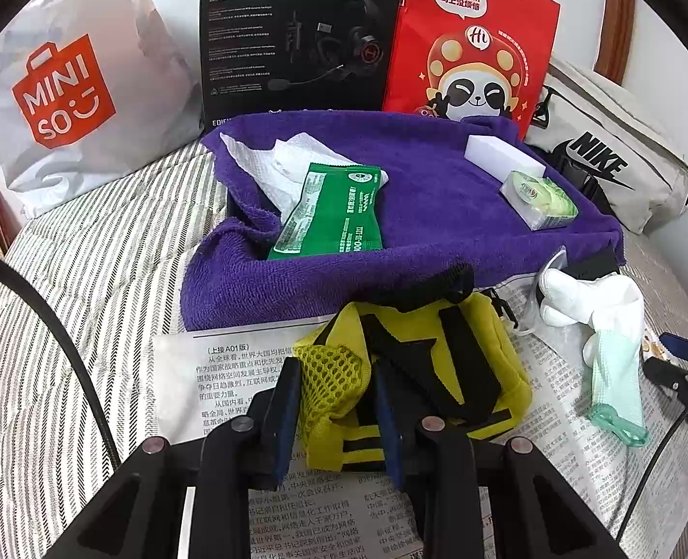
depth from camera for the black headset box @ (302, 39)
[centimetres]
about 23 cm
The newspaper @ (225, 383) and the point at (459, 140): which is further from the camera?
the point at (459, 140)
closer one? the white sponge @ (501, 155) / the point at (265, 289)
the point at (265, 289)
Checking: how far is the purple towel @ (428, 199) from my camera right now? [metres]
about 0.22 m
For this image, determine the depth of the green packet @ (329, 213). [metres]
about 0.17 m
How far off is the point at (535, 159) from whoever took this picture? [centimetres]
about 28 cm
